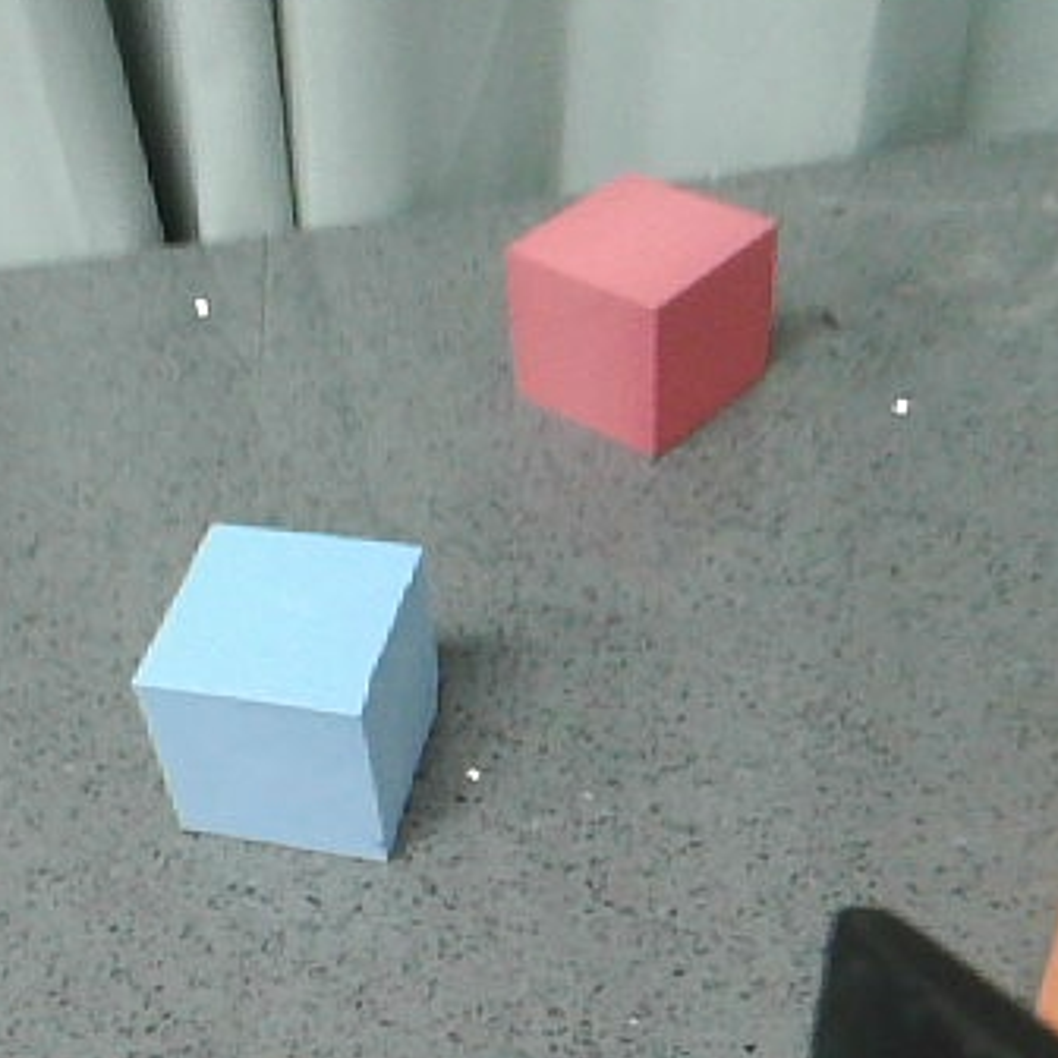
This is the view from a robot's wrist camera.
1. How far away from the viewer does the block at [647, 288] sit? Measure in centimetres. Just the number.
47.5
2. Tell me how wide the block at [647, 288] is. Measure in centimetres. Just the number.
9.2
